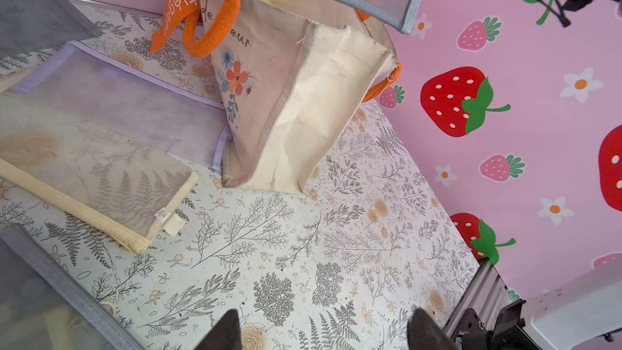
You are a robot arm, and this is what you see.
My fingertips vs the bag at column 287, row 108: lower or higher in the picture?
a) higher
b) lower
b) lower
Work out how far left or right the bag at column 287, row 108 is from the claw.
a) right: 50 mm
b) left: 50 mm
b) left: 50 mm
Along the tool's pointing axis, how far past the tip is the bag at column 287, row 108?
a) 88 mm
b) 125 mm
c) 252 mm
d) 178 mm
c) 252 mm
